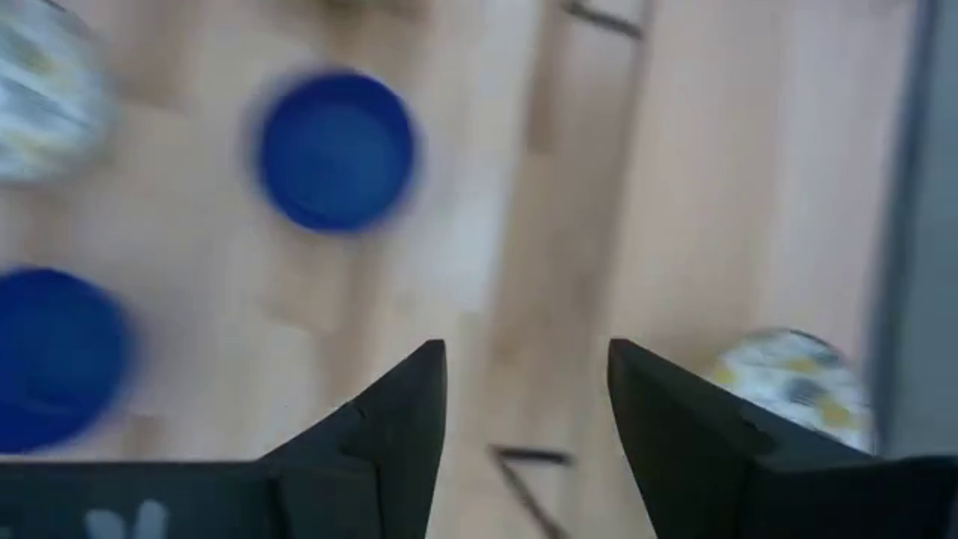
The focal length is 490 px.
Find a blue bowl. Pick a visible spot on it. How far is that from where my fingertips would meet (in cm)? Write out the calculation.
Where the fingertips would meet: at (527, 355), depth ≈ 10.9 cm
Blue bowl: at (337, 142), depth ≈ 38.1 cm
Ahead = object depth − fingertip depth = 38.1 − 10.9 = 27.2 cm
Right of the fingertips ≈ -12.3 cm
Down from the fingertips ≈ -12.0 cm
Distance = √(ahead² + right² + down²) = √(27.2² + (-12.3)² + (-12.0)²) = 32.2 cm
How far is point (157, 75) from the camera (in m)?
0.35
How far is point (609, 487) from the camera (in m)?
0.27
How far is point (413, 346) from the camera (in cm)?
39.9
